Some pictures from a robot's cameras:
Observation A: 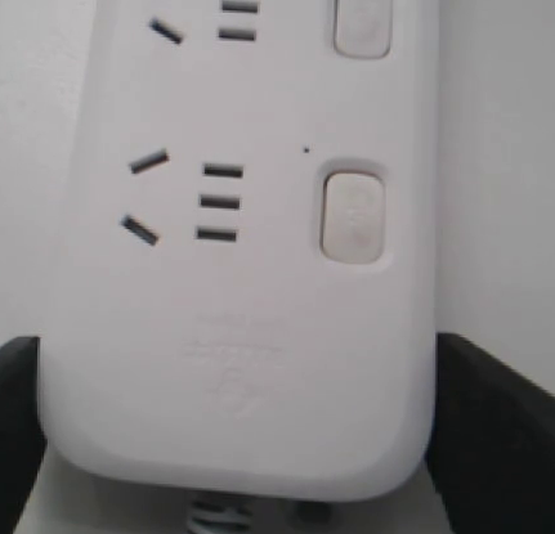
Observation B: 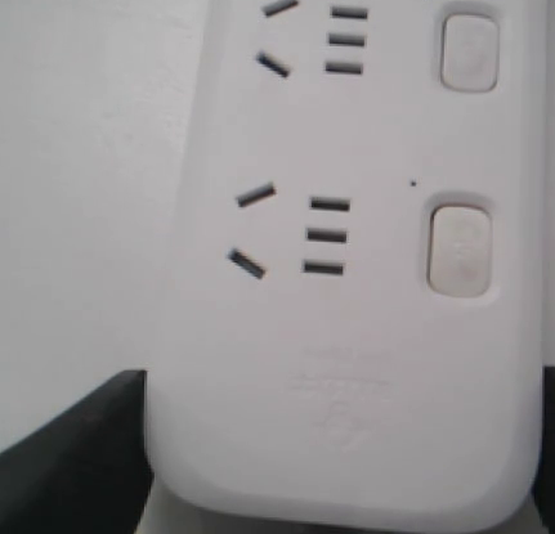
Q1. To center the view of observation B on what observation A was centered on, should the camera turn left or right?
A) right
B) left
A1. A

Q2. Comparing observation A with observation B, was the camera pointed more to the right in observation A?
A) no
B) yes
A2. B

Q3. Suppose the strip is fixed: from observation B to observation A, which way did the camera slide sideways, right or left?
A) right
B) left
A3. A

